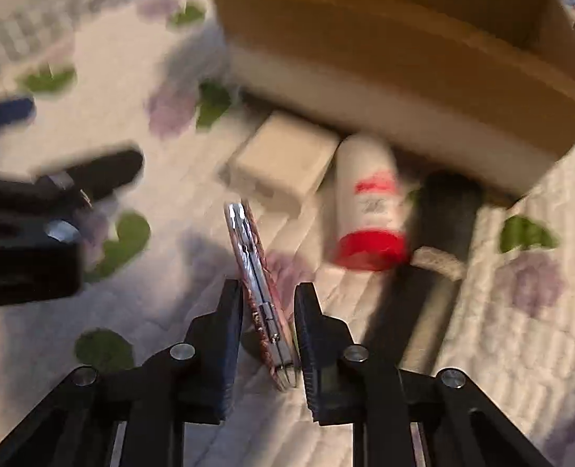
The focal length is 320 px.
Q: What's the straight distance from the spot at x=157, y=161 over to the spot at x=515, y=362 in mm?
A: 250
Q: Relative to the camera, is the spot at x=515, y=362 nearer than the spot at x=157, y=161?
A: Yes.
Q: Less than 98mm from the camera: is that where the spot at x=283, y=128 is?
A: No.
Q: Is the spot at x=474, y=374 or is the spot at x=12, y=229 the farther one from the camera?
A: spot at x=474, y=374
